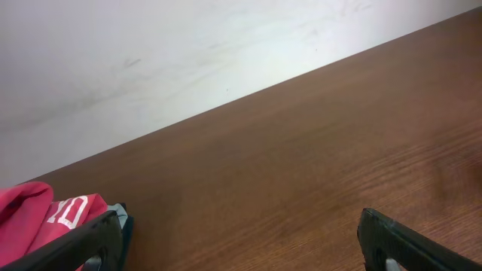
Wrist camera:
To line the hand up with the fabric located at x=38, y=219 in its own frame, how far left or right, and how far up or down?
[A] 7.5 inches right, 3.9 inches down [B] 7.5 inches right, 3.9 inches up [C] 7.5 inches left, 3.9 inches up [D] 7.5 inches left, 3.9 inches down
[D] 7.5 inches left, 3.9 inches down
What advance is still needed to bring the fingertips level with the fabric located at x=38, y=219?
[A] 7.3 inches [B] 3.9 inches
[B] 3.9 inches
